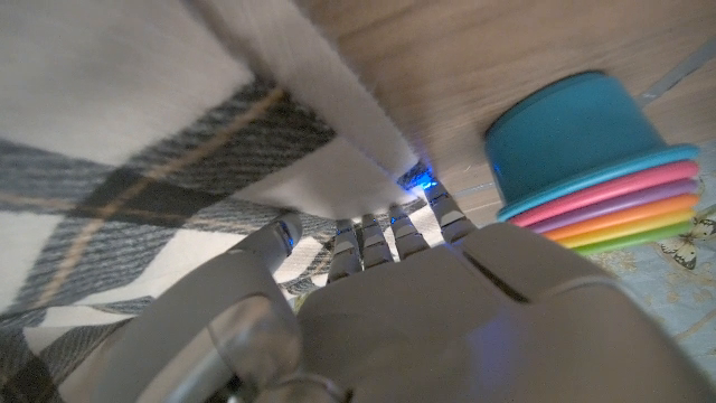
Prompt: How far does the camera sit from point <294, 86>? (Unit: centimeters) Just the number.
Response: 7.7

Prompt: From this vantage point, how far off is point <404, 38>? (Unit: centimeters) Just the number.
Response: 7.3

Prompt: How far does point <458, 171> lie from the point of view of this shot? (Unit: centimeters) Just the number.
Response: 18.4

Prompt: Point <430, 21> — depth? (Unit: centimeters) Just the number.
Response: 7.1

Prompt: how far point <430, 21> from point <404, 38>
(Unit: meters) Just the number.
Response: 0.008

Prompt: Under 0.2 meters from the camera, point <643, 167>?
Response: yes

